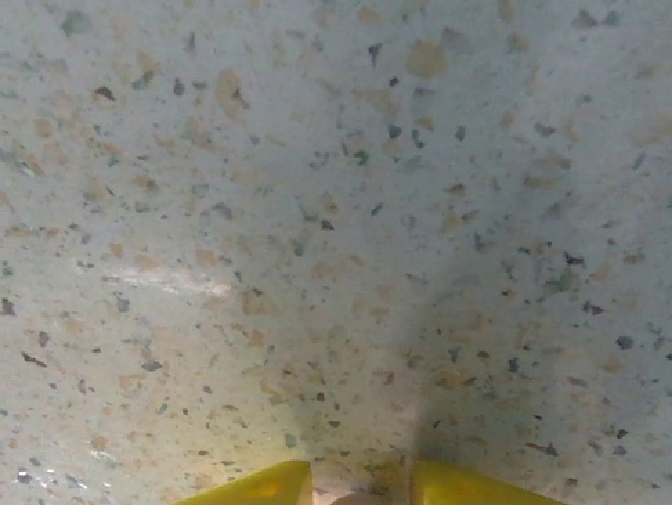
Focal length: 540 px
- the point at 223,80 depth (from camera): 0.068 meters
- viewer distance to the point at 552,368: 0.079 meters
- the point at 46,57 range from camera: 0.070 meters
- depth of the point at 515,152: 0.067 meters
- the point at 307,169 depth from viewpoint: 0.071 meters
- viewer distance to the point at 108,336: 0.087 meters
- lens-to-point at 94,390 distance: 0.092 meters
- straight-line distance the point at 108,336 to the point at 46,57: 0.041 meters
